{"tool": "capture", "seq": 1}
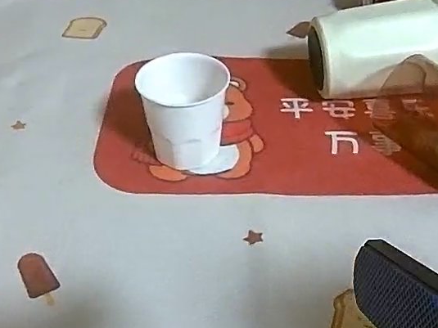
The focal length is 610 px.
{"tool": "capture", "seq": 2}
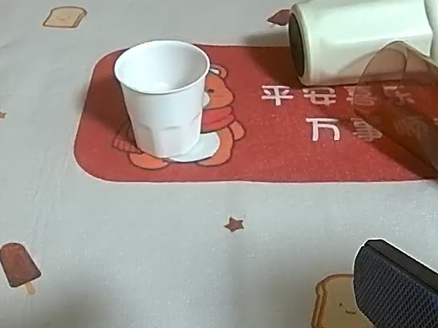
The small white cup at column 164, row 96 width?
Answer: 55 mm
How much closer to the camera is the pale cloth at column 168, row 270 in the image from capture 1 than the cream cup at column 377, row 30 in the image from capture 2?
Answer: 87 mm
